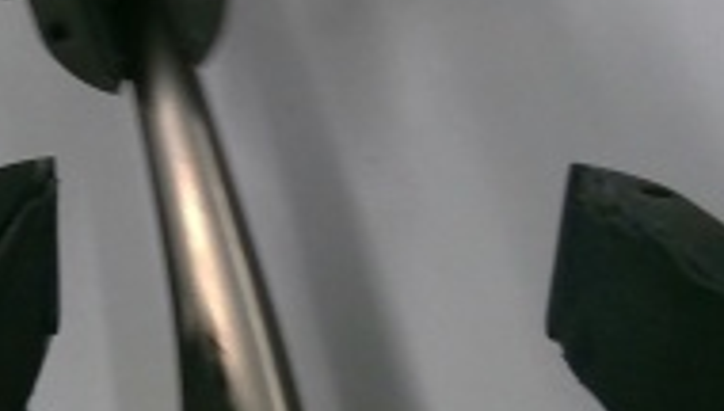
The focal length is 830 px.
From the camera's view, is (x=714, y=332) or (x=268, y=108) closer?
(x=714, y=332)

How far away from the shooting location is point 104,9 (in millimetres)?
123

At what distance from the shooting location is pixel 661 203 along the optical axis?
0.297 ft

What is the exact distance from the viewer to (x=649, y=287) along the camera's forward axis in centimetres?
8.5

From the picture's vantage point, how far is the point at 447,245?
0.172 meters

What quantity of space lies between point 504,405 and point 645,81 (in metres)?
0.076

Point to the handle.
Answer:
(219, 268)

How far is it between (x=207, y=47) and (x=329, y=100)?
6.2 centimetres

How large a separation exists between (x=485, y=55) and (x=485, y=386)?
73mm

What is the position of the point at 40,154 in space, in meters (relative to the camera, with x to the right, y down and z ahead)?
(-0.074, -0.012, 0.182)

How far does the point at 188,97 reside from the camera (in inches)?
5.04

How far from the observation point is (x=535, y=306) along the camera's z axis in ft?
0.550

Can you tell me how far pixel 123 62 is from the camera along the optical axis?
0.420ft

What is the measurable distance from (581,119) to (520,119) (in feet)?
0.041

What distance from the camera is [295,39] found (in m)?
0.193

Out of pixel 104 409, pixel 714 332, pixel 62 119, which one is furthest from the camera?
pixel 62 119

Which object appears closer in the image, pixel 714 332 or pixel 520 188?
pixel 714 332

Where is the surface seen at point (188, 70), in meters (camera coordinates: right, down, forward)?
(-0.028, -0.022, 0.129)
